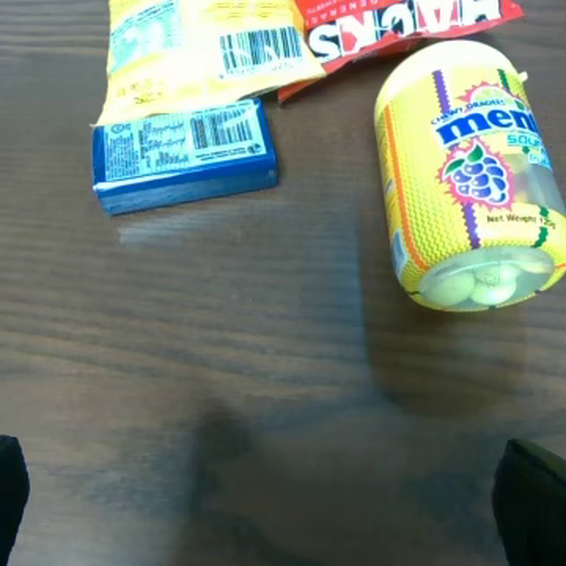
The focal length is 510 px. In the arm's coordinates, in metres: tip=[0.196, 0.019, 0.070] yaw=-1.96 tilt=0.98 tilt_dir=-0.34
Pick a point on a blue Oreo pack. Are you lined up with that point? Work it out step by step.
Blue Oreo pack: pixel (186, 156)
Spot straight below the gripper: (270, 512)
Offset right in the image: about -0.032 m
Offset up in the image: about 0.134 m
Image right, in the arm's axes = (cos(yaw), sin(yaw)) = (cos(-1.96), sin(-1.96)) = (-0.379, -0.925)
Image up, in the arm's axes = (-sin(yaw), cos(yaw)) = (0.925, -0.379)
Move = offset right * image right + offset up * image up = -0.032 * (-0.379, -0.925) + 0.134 * (0.925, -0.379) = (0.136, -0.021) m
Target = tip + move = (0.196, 0.019) + (0.136, -0.021) = (0.332, -0.002) m
Length of the move = sqrt(0.136^2 + (-0.021)^2) = 0.138 m
Lined up (within 0.02 m)? 0.138 >= 0.02, so no
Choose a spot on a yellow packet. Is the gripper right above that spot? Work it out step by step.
Yellow packet: pixel (200, 52)
Spot straight below the gripper: (270, 512)
Offset right in the image: about -0.028 m
Offset up in the image: about 0.190 m
Image right, in the arm's axes = (cos(yaw), sin(yaw)) = (cos(-1.96), sin(-1.96)) = (-0.379, -0.925)
Image up, in the arm's axes = (-sin(yaw), cos(yaw)) = (0.925, -0.379)
Move = offset right * image right + offset up * image up = -0.028 * (-0.379, -0.925) + 0.190 * (0.925, -0.379) = (0.186, -0.046) m
Target = tip + move = (0.196, 0.019) + (0.186, -0.046) = (0.382, -0.027) m
Length of the move = sqrt(0.186^2 + (-0.046)^2) = 0.192 m
Lined up (within 0.02 m)? 0.192 >= 0.02, so no
